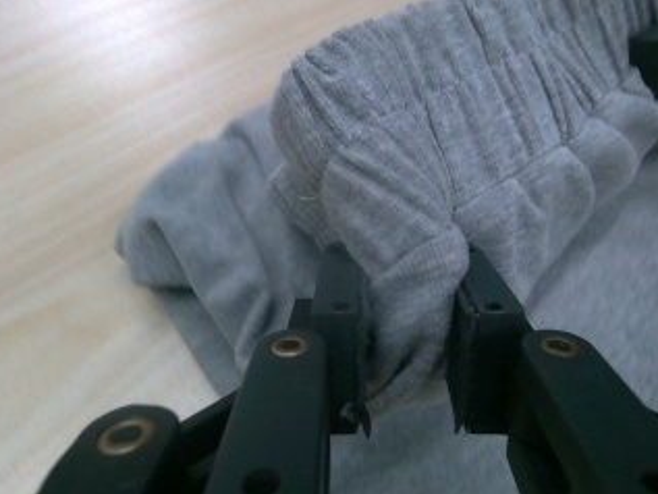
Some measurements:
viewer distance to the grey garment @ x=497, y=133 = 0.097 metres.
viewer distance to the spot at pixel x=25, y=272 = 0.153 metres.
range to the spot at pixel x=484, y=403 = 0.078 metres.
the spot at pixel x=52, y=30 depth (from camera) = 0.207 metres.
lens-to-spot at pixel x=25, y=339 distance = 0.143 metres.
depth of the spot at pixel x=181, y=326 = 0.147 metres.
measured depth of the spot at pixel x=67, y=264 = 0.155 metres.
